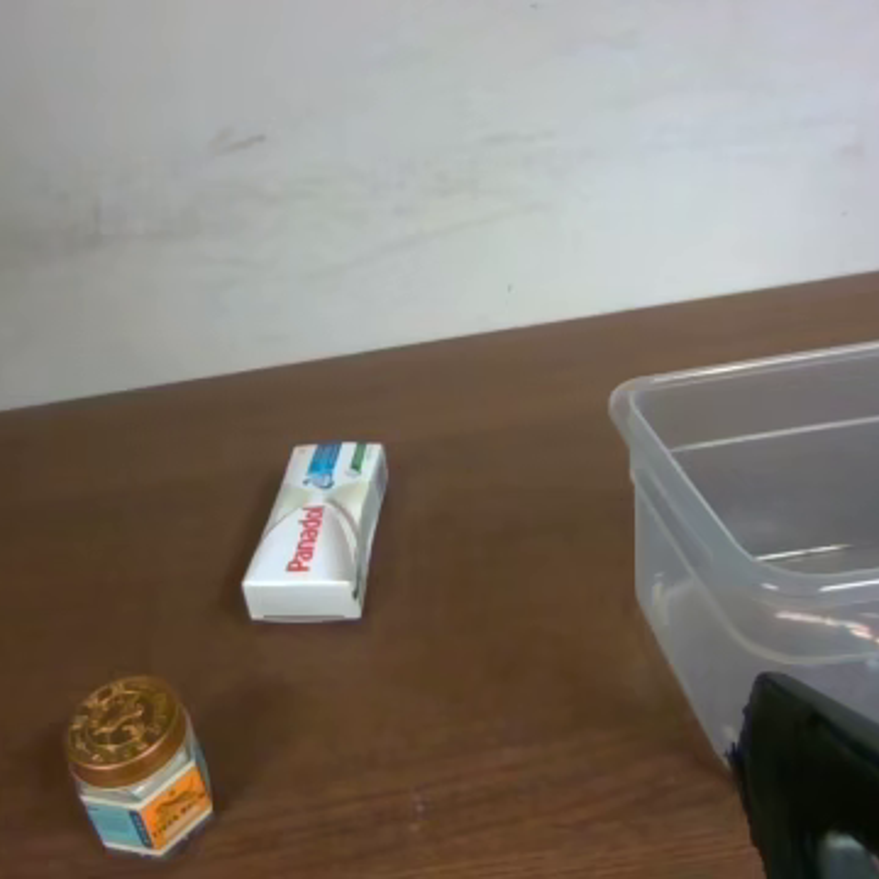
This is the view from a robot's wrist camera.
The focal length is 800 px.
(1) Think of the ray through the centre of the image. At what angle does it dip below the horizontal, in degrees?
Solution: 30°
